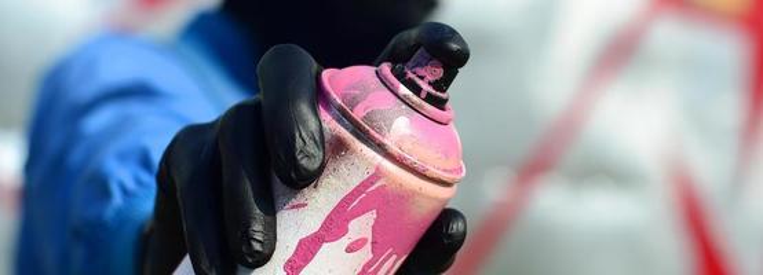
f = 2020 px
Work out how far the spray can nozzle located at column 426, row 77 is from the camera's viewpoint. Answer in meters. 0.712 meters
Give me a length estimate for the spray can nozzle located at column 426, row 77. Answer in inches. 0.8 inches
